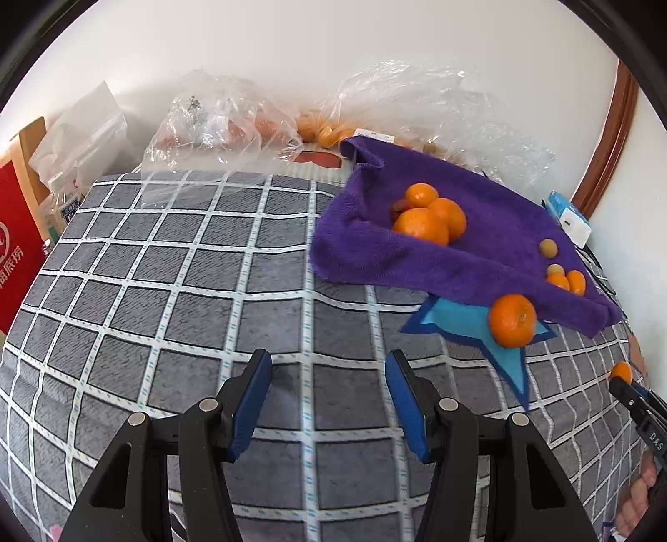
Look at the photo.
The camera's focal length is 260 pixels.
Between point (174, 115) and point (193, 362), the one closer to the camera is point (193, 362).
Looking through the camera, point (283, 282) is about 155 mm away.
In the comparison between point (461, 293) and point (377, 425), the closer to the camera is point (377, 425).
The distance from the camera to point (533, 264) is 228 mm.
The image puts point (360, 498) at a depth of 84 mm.
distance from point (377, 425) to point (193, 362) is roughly 97 mm
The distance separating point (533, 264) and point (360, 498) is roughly 292 mm.
